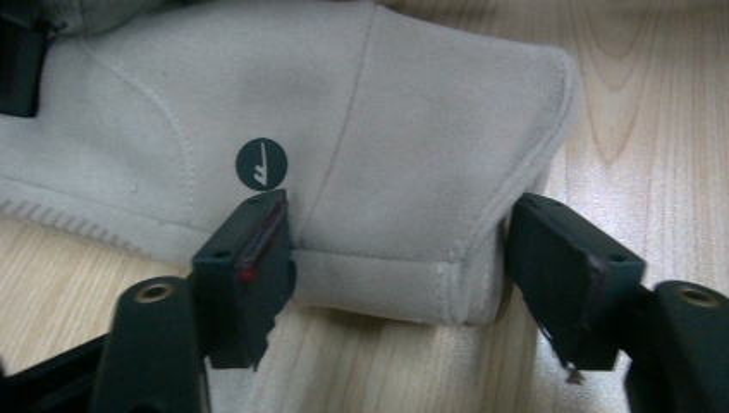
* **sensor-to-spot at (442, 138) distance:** 9.4 centimeters
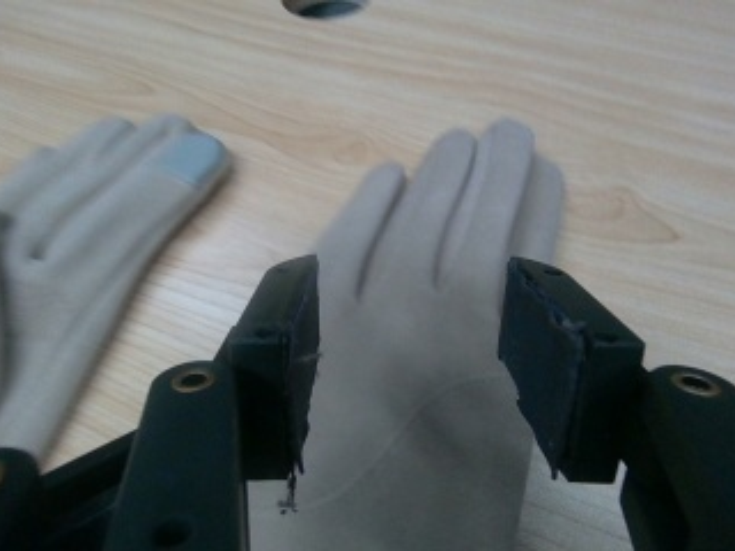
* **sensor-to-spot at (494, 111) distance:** 21.6 centimeters
